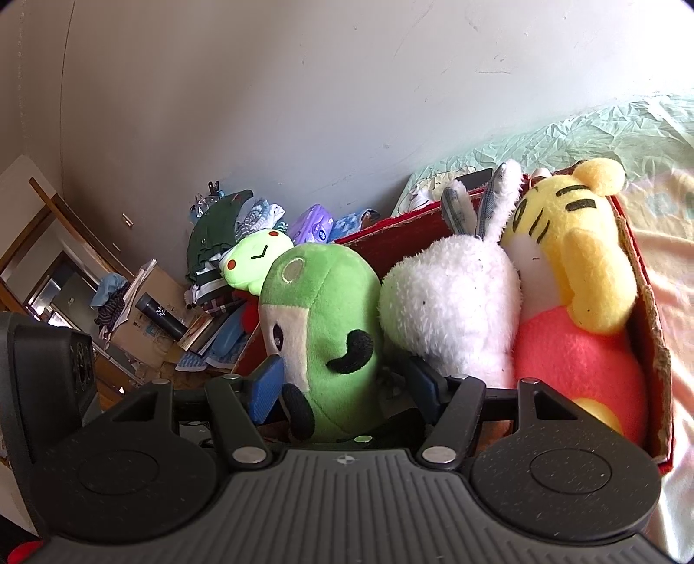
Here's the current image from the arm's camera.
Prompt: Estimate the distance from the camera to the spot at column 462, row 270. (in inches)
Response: 5.3

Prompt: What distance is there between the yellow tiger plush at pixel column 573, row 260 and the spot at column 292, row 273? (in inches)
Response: 4.8

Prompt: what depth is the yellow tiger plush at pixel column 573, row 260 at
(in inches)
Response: 4.3

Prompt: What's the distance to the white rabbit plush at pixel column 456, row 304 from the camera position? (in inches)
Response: 5.1

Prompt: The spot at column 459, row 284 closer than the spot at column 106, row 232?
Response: Yep.

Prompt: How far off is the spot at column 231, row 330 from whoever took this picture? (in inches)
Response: 24.7

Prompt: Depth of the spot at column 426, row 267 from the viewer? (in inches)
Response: 5.5

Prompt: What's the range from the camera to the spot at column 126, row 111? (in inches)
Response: 31.9

